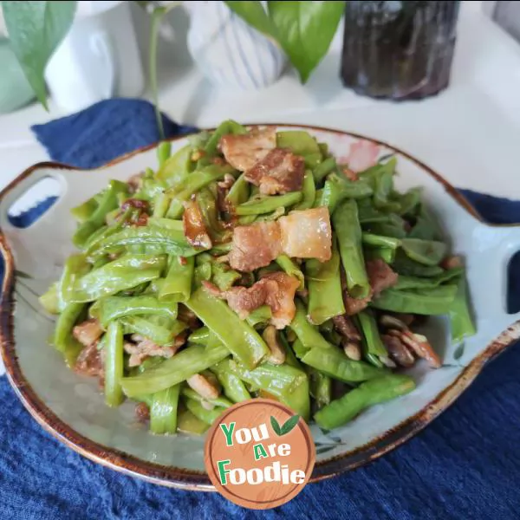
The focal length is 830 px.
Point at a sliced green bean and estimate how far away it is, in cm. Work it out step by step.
Position in the image: (174, 369)
Endpoints: (124, 391), (225, 347)
Apparent size = sqrt((225 - 124)^2 + (391 - 347)^2) = 110 px
Physical size: about 4.6 cm
Distance = focal length * physical size / apparent size = 830 * 4.6 / 110 = 34.7 cm
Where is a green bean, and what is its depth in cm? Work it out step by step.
Position in the image: (146, 242)
Endpoints: (87, 251), (198, 249)
Apparent size = sqrt((198 - 87)^2 + (251 - 249)^2) = 111 px
Physical size: about 4.9 cm
Distance = focal length * physical size / apparent size = 830 * 4.9 / 111 = 36.6 cm
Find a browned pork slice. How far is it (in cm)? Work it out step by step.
Position in the image: (263, 295)
Endpoints: (205, 289), (294, 299)
Apparent size = sqrt((294 - 205)^2 + (299 - 289)^2) = 90 px
Physical size: about 3.7 cm
Distance = focal length * physical size / apparent size = 830 * 3.7 / 90 = 34.1 cm
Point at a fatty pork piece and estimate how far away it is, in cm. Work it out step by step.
Position in the image: (282, 239)
Endpoints: (230, 252), (330, 228)
Apparent size = sqrt((330 - 230)^2 + (252 - 228)^2) = 103 px
Physical size: about 4.3 cm
Distance = focal length * physical size / apparent size = 830 * 4.3 / 103 = 34.7 cm
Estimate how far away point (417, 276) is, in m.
0.382
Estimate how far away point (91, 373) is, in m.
0.376
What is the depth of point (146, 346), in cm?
35.9
